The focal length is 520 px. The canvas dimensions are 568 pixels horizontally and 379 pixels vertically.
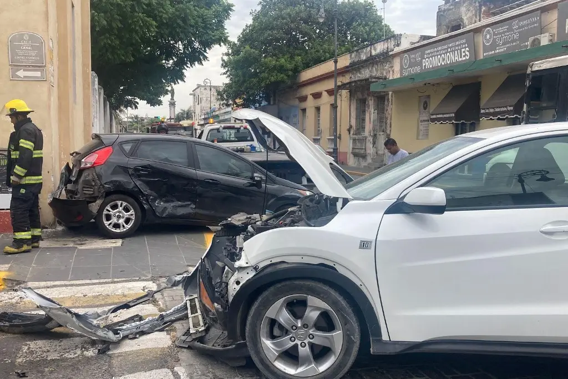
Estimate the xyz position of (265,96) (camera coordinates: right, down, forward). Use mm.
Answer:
(-1279, -6573, 37062)

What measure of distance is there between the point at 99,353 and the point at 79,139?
8534 millimetres

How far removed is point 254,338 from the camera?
11.1 feet

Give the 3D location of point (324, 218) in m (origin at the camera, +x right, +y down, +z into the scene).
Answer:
(0.27, 0.20, 3.49)

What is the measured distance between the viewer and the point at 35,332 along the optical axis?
13.9ft

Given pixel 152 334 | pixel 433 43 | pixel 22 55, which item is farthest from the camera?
pixel 433 43

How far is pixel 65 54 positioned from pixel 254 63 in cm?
2346

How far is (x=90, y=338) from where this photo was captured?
4.09m

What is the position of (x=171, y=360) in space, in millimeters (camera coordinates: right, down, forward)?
(-815, 1237, 3770)

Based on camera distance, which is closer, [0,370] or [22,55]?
[0,370]

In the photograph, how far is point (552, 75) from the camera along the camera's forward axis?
28.4 feet

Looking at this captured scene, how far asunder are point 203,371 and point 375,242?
59.4 inches

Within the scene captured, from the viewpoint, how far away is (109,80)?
24.4 meters

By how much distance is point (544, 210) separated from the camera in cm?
322

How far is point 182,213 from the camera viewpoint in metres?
7.77

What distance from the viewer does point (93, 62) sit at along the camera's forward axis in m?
20.8

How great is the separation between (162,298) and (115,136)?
3413 millimetres

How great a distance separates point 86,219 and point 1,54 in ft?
9.27

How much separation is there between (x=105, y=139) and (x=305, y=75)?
25.3m

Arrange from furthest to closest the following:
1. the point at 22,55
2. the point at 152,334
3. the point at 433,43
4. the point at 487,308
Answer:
1. the point at 433,43
2. the point at 22,55
3. the point at 152,334
4. the point at 487,308

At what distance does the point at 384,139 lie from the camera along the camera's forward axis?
23.8 m

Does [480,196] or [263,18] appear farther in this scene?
[263,18]

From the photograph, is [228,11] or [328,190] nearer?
[328,190]
